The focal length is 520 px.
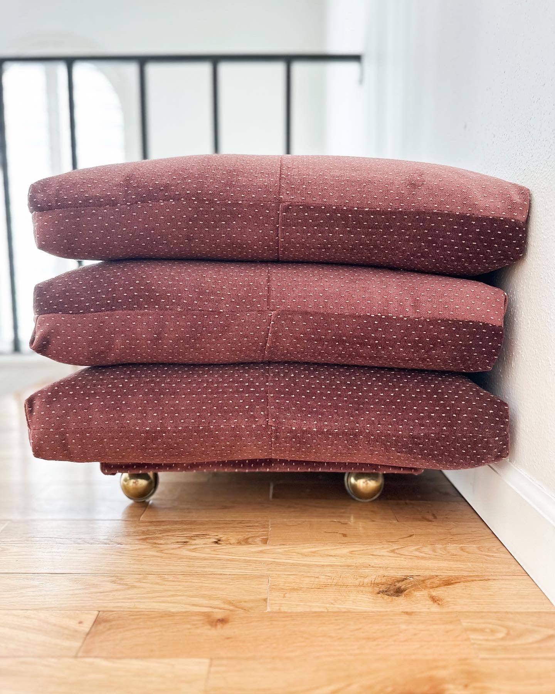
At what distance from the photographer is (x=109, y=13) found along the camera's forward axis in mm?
3334

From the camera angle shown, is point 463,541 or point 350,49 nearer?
point 463,541

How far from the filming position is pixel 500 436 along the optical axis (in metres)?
0.65

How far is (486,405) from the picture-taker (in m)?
0.65

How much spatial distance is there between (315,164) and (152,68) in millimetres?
3264

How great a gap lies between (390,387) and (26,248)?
11.0 feet

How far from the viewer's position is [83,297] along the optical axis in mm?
657

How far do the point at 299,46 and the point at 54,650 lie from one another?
12.2ft

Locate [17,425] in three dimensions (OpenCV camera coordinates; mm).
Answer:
(-606, 182, 1205)

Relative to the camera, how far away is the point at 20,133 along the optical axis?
11.4 ft

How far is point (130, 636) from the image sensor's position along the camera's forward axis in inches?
18.5

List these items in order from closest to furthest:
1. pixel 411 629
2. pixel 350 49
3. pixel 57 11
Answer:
1. pixel 411 629
2. pixel 350 49
3. pixel 57 11

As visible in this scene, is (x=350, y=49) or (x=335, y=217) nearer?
(x=335, y=217)

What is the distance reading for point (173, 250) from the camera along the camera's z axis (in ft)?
2.17

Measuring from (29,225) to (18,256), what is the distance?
25 cm

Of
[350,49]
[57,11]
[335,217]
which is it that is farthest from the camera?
[57,11]

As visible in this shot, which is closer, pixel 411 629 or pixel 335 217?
pixel 411 629

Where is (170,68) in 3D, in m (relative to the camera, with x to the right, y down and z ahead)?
(-0.70, -1.83, 3.40)

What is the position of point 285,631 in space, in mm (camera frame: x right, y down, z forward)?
(7, 261, 475)

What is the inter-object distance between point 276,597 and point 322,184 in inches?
18.6

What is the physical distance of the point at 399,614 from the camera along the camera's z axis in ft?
1.64

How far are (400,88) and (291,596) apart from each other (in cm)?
116

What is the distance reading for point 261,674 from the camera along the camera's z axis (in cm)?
42
